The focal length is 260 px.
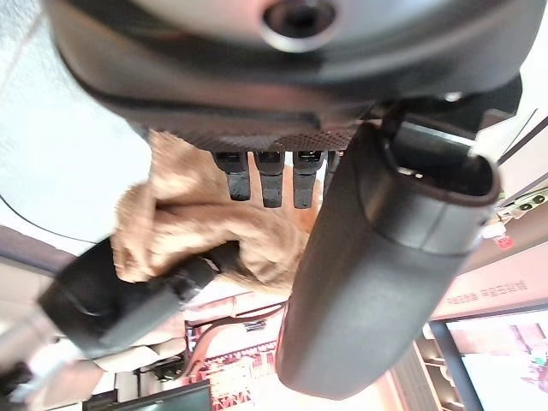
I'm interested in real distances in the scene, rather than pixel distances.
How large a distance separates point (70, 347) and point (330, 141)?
24.2cm

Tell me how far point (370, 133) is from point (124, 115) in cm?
5.7

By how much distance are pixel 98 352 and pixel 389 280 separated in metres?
0.222

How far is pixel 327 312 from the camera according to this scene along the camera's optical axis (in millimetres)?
71

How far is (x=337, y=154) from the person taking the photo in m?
0.126

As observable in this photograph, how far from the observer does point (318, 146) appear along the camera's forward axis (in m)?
0.086

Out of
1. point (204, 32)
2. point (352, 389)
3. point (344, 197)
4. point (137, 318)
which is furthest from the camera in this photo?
point (137, 318)

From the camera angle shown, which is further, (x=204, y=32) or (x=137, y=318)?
(x=137, y=318)

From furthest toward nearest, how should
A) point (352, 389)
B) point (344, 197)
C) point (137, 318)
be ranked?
point (137, 318) → point (352, 389) → point (344, 197)

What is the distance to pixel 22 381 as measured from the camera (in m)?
0.187

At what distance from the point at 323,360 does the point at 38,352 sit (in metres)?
0.230

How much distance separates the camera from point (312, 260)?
2.92 inches

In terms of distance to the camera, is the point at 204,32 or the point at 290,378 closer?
the point at 204,32

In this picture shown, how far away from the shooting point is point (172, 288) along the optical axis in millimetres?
182

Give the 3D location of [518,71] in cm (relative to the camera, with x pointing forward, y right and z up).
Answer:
(5.2, 4.7, 3.0)

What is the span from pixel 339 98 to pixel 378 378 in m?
0.084

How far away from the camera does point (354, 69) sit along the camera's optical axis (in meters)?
0.047

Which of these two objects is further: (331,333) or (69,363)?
(69,363)

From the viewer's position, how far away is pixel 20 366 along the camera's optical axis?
18.8cm

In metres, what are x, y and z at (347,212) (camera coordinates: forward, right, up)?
(0.062, 0.014, 0.001)

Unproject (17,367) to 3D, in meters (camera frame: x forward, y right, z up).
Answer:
(0.188, -0.203, -0.114)

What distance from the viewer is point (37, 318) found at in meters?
0.189
